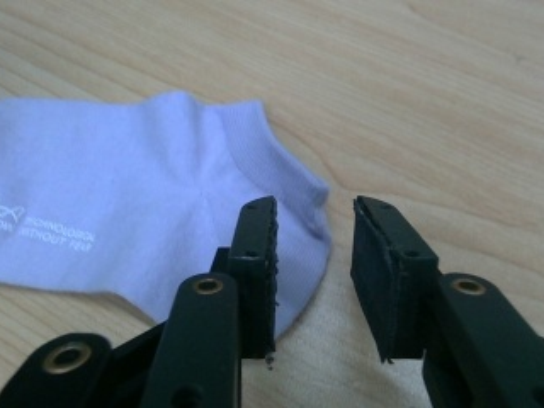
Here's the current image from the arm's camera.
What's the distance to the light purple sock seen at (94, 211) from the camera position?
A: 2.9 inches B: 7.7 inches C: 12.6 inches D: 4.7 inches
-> D
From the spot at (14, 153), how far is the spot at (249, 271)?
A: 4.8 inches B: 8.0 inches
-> A
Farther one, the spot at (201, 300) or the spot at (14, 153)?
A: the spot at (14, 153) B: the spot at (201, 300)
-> A
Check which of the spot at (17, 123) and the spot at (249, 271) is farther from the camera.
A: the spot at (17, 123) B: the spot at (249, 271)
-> A
